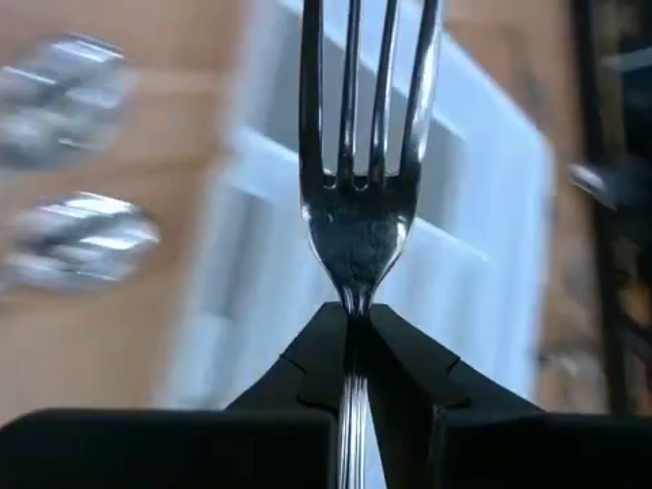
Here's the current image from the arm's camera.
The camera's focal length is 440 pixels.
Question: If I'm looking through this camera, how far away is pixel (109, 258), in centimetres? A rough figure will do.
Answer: 19

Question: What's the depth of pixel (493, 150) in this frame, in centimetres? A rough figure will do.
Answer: 39

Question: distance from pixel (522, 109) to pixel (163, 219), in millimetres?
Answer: 422

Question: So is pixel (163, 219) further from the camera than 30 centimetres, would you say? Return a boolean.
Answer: false

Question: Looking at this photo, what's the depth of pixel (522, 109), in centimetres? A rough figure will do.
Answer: 49

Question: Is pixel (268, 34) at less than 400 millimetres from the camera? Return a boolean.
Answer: true

